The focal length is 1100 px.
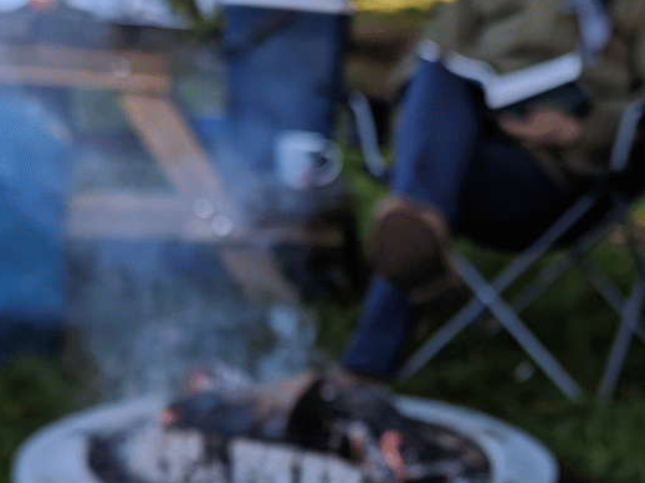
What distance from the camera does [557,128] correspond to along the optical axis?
313 cm

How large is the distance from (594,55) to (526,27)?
22cm

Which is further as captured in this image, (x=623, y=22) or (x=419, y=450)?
(x=623, y=22)

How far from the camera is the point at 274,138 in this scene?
4.17 m

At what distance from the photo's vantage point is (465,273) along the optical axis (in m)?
3.27

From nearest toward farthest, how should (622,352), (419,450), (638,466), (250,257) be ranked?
1. (419,450)
2. (638,466)
3. (622,352)
4. (250,257)

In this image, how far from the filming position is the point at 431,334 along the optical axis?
12.2 ft

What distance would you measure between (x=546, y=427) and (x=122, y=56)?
1.74 m

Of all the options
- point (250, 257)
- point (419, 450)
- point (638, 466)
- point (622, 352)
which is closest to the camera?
point (419, 450)

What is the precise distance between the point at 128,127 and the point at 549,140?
1646mm

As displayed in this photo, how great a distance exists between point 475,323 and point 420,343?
287mm

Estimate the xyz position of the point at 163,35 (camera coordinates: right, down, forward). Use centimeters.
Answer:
(-51, -67, 379)

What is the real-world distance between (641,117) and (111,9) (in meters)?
2.12

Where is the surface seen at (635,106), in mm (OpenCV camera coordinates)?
(857, -372, 2953)

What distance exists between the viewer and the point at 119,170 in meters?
4.81

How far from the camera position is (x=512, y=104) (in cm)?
317

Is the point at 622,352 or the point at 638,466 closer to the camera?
the point at 638,466

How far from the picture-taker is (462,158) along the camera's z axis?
2.97 meters

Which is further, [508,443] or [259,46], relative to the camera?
[259,46]

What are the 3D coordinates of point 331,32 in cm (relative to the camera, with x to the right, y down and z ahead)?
(4, -75, 404)

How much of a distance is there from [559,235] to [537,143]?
286 millimetres

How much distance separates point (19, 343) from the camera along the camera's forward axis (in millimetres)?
3373

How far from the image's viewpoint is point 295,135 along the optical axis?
4011mm
